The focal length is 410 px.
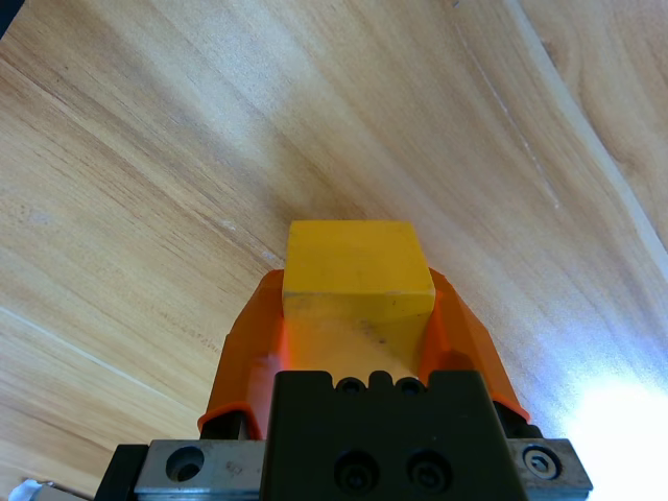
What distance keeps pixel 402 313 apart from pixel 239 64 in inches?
3.56

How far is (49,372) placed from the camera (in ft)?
0.64

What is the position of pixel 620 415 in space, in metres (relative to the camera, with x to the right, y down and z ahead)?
(0.165, 0.090, 0.232)

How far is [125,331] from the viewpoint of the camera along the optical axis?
0.18m

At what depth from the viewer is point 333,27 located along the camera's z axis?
121 mm

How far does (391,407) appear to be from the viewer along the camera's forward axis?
75mm

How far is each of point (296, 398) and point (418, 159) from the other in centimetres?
9.8

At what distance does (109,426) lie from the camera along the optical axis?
0.714 feet

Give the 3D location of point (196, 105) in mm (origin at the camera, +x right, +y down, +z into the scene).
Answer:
(-44, -49, 131)

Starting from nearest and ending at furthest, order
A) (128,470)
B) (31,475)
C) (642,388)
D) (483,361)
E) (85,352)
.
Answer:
1. (128,470)
2. (483,361)
3. (85,352)
4. (642,388)
5. (31,475)

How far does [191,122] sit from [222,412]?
0.09 metres

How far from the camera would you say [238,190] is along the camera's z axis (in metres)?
0.15

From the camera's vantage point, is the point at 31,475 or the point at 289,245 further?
the point at 31,475

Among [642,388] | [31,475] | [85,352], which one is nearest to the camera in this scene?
[85,352]

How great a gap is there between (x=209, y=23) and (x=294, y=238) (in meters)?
0.07

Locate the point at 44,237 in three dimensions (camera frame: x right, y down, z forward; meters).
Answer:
(-0.111, -0.008, 0.155)

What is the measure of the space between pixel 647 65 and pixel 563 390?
16.1 cm

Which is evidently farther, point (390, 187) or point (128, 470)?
point (390, 187)

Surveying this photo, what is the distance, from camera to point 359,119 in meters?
0.14

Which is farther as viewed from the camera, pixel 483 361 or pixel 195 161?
pixel 195 161

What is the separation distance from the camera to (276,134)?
0.14 meters

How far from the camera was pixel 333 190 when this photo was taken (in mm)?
149

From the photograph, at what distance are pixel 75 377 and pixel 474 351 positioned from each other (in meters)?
0.19
